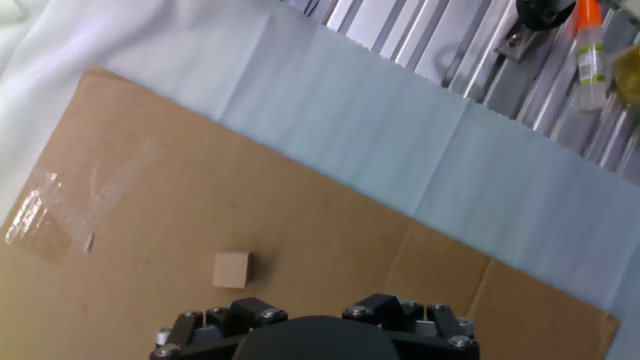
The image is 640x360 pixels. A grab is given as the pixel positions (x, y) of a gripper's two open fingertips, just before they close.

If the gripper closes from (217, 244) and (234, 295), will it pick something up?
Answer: Yes

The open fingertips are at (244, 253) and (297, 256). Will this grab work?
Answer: No

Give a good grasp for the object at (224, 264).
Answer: [[207, 266], [261, 268]]

